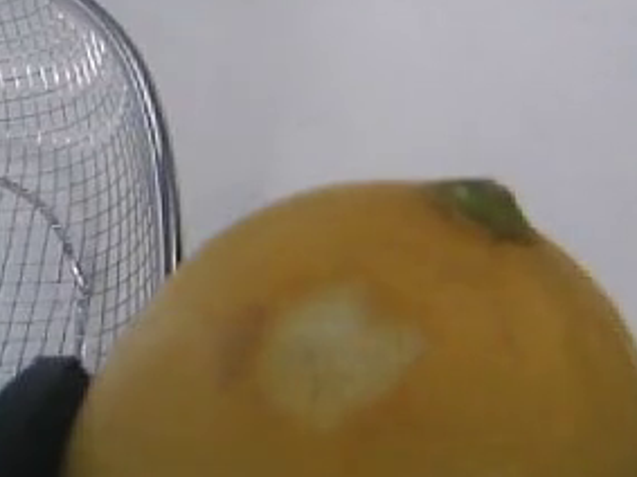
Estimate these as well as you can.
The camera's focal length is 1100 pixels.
### Is a lemon visible?
yes

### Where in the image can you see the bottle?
I don't see any bottle in this image.

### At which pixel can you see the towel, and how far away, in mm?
This photo doesn't show any towel.

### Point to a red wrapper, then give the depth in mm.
I'd need a view that shows the red wrapper, and this one doesn't.

